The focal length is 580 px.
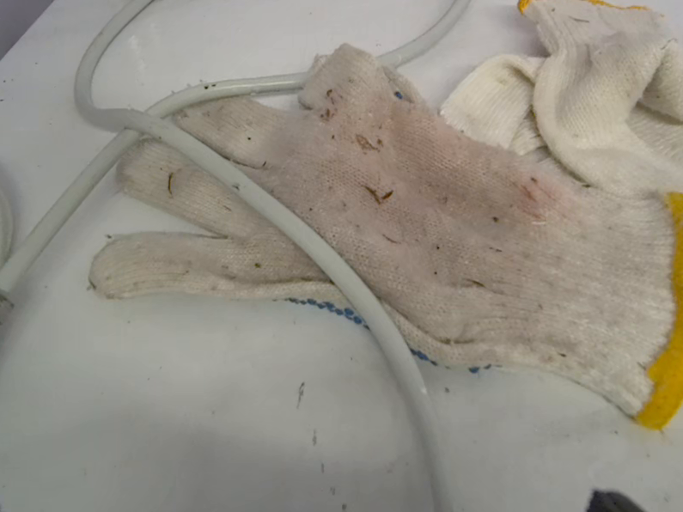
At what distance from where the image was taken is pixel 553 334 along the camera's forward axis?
0.18 m

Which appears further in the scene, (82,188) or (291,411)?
(82,188)

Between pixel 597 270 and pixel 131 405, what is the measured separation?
15.3 cm

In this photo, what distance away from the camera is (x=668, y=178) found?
0.703ft

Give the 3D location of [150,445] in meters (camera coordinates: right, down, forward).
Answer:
(-0.058, 0.052, 0.176)

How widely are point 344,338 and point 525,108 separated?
0.12m

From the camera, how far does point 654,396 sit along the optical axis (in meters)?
0.17

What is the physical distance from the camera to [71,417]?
18.2 centimetres

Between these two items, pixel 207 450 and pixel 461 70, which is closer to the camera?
pixel 207 450

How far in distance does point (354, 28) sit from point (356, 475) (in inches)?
8.36

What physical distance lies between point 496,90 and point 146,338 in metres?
0.17

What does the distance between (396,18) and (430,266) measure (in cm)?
16.2

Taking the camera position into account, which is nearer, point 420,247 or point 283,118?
point 420,247

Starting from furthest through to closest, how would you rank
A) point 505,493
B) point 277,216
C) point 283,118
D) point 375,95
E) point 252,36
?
point 252,36 → point 283,118 → point 375,95 → point 277,216 → point 505,493

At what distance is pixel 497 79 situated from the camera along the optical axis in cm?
24.7

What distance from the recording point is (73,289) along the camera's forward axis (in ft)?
0.68

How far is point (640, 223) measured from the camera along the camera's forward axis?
0.20m

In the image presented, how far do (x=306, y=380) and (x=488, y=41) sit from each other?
7.43 inches

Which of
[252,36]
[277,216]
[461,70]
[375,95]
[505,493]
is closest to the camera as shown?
[505,493]

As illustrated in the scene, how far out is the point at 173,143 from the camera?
0.707ft

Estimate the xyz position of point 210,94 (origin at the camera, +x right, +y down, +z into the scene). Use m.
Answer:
(-0.059, -0.068, 0.249)

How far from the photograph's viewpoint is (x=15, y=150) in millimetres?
253

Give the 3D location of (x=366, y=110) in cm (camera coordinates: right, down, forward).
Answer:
(0.9, -5.2, 21.6)
